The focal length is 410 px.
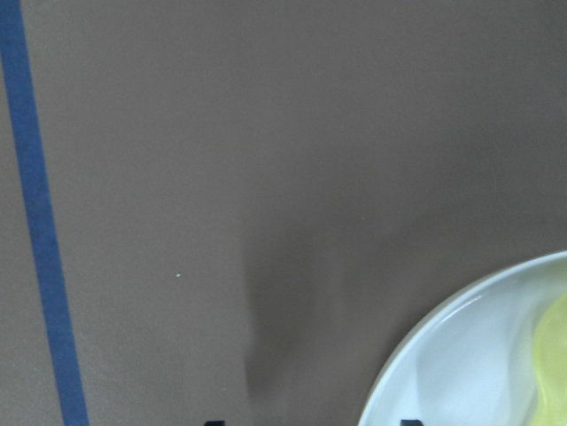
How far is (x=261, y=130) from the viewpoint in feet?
0.51

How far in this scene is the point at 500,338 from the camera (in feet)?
0.53

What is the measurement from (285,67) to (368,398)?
0.13m

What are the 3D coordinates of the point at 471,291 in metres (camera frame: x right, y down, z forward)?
(0.072, 0.029, 0.159)

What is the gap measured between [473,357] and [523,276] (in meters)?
0.04

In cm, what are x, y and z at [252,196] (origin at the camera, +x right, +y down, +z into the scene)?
(-1.2, -0.7, 15.8)

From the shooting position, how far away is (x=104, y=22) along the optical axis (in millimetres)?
150

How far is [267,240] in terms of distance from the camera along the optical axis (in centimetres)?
16.0

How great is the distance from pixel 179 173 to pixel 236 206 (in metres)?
0.03

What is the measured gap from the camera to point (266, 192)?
158 mm

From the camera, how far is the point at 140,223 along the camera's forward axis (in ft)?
0.52

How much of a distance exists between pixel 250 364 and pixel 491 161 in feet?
0.41

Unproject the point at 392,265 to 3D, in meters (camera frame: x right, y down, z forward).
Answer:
(0.043, 0.020, 0.163)

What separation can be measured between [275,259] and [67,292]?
0.266ft

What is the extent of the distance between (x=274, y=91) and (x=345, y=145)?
3.3cm

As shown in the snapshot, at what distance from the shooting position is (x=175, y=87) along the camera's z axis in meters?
0.15

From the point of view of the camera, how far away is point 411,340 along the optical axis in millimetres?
161

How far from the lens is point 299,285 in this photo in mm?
162
